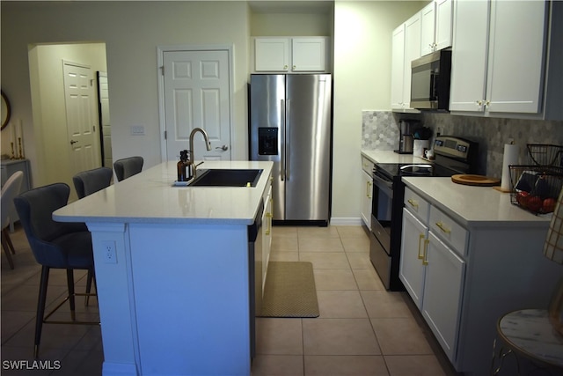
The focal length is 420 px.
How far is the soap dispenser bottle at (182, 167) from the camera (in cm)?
265.8
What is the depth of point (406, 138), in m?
4.570
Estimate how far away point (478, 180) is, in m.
2.688
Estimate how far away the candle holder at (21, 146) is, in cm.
501.6
